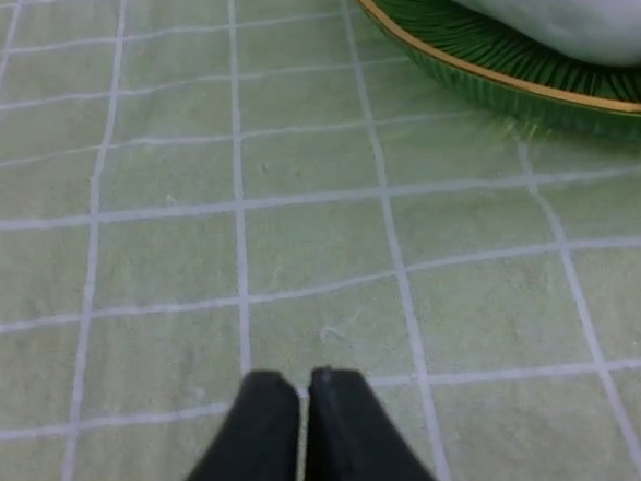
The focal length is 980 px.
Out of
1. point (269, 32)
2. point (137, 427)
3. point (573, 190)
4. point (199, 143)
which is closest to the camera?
point (137, 427)

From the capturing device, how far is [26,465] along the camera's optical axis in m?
0.261

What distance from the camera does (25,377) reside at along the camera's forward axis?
11.05 inches

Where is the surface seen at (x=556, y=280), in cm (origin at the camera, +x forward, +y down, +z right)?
(29.1, 1.1, 6.8)

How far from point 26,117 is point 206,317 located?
13.2cm

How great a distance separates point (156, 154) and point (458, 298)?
122mm

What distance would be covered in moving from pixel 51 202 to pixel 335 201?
9.6 cm

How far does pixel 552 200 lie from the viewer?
315 millimetres

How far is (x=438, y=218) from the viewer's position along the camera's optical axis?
0.313 metres

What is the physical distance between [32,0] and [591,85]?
247 millimetres

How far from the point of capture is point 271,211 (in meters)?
0.322

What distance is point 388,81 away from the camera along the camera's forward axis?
1.215 ft

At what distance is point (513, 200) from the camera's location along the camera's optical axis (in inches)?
12.44

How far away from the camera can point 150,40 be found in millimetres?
406

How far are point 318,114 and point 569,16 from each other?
93mm

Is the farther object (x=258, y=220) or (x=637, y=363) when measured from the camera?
(x=258, y=220)

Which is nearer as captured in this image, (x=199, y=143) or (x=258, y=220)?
(x=258, y=220)

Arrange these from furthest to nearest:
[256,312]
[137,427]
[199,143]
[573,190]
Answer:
1. [199,143]
2. [573,190]
3. [256,312]
4. [137,427]

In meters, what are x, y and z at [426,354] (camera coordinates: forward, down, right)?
(0.275, 0.031, 0.029)

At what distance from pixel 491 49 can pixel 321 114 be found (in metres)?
0.073

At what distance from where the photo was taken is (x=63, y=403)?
0.274 meters

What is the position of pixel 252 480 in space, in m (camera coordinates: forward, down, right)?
(0.089, 0.021, -0.006)

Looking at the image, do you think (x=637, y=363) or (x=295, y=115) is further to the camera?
(x=295, y=115)
